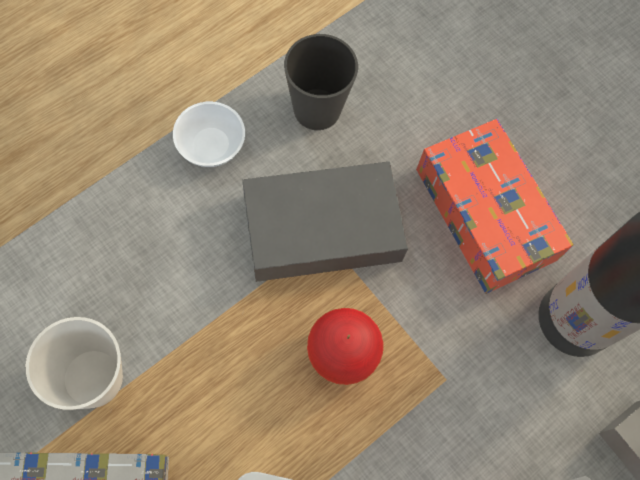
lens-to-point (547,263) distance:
91.3cm.
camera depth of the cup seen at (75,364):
85.7cm.
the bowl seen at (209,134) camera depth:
96.1cm.
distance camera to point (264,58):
187.4cm.
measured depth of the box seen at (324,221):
88.3cm.
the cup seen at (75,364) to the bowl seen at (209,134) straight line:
31.1cm.
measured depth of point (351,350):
80.7cm.
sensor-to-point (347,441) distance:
84.8cm.
